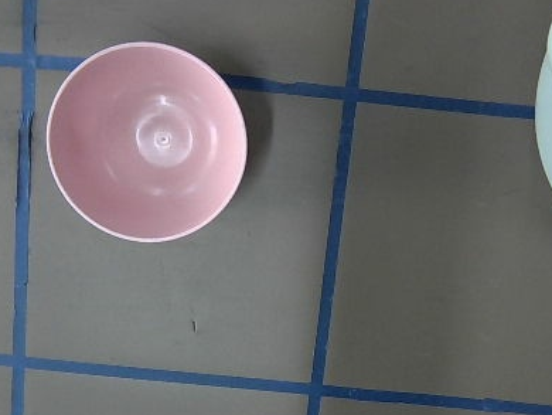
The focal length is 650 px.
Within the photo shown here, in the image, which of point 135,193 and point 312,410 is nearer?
point 135,193

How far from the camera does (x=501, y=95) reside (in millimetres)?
481

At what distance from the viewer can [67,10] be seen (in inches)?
19.03

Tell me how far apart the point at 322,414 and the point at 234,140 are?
0.780 ft

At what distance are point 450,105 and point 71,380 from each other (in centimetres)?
37.0

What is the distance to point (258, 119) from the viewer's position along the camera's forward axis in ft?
1.613

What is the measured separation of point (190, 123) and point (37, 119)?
116mm

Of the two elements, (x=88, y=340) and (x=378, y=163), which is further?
(x=88, y=340)

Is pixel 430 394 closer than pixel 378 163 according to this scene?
No

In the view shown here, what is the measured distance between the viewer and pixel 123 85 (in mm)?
469

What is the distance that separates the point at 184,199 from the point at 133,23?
133mm

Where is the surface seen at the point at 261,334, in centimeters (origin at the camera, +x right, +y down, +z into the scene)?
(-1.2, 10.2, 52.3)

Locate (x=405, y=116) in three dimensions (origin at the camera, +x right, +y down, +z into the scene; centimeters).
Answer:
(9.7, -6.8, 48.7)

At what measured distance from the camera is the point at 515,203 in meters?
0.495

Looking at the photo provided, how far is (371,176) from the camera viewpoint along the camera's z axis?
496mm

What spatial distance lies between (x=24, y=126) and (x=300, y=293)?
24.5 centimetres

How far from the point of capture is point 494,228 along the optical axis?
0.500 meters

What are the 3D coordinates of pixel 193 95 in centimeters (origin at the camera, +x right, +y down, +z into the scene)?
(-5.9, -8.0, 47.2)

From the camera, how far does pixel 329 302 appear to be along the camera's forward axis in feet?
1.692

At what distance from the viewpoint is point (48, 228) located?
0.514 m

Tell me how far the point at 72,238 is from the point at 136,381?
0.126 m
